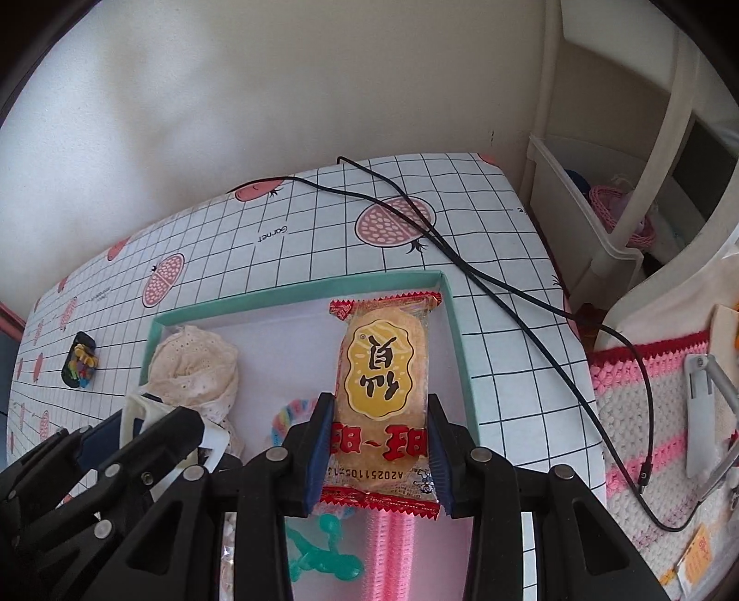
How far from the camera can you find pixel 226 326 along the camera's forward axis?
0.643ft

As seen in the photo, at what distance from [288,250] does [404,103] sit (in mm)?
238

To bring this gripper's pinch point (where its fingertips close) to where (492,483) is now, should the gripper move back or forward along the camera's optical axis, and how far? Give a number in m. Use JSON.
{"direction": "back", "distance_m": 0.067}

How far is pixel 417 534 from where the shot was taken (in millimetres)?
127

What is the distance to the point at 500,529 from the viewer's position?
0.155ft

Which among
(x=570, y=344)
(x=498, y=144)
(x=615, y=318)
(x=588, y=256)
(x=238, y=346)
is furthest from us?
(x=498, y=144)

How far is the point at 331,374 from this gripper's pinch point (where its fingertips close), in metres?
0.055

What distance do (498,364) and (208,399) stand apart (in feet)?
0.597

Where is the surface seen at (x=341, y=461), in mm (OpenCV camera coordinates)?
(-13, 50, 98)

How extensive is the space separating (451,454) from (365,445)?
3.5 centimetres

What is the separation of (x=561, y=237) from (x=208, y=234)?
0.412 m

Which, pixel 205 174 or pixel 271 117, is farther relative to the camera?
pixel 205 174

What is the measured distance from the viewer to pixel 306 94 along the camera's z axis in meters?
0.252

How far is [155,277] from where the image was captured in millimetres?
256

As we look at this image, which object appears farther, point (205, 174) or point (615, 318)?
point (205, 174)

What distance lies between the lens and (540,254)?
0.658 ft

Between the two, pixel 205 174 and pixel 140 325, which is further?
pixel 205 174

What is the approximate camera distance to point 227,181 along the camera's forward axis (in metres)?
0.349

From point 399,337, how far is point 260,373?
0.111 meters

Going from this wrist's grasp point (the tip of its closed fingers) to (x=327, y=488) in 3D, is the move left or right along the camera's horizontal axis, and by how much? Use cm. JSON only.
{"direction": "left", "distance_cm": 1.9}

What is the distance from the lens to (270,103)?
0.838ft

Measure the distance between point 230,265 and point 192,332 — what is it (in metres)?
0.086

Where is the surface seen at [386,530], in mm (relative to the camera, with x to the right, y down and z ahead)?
(5, 100, 113)

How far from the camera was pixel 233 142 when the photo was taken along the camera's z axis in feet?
0.967

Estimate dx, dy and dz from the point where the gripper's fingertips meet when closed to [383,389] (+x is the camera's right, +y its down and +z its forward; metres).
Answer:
(0.002, -0.012, -0.020)

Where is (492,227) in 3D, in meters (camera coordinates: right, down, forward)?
(0.100, -0.084, 0.218)

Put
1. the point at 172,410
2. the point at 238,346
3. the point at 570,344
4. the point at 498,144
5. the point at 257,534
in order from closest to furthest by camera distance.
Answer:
the point at 257,534, the point at 172,410, the point at 570,344, the point at 238,346, the point at 498,144
